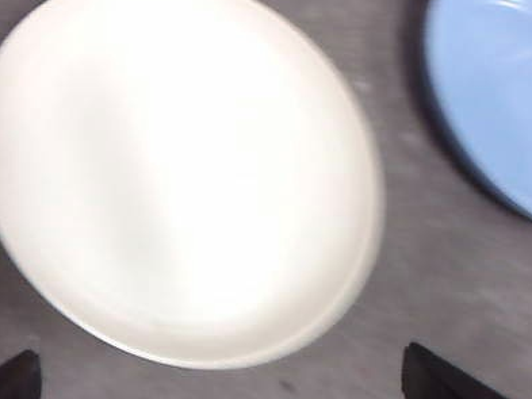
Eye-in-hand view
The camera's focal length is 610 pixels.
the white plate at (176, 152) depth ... 0.319 m
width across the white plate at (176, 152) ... 0.204 m
